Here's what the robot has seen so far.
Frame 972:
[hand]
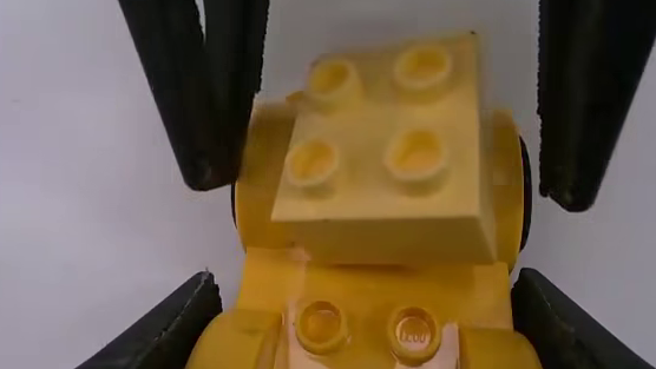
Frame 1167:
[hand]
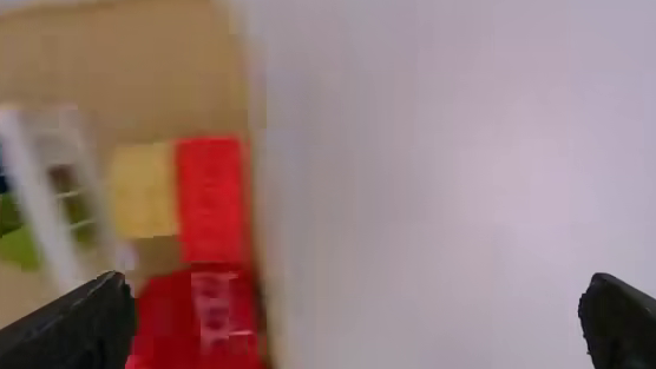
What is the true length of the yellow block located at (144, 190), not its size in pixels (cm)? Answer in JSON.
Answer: {"answer_cm": 5}
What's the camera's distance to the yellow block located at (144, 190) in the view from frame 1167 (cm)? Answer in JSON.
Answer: {"answer_cm": 23}
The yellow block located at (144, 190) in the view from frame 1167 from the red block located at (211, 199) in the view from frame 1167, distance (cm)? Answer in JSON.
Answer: {"answer_cm": 3}
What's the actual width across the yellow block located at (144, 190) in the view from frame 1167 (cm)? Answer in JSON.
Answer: {"answer_cm": 3}
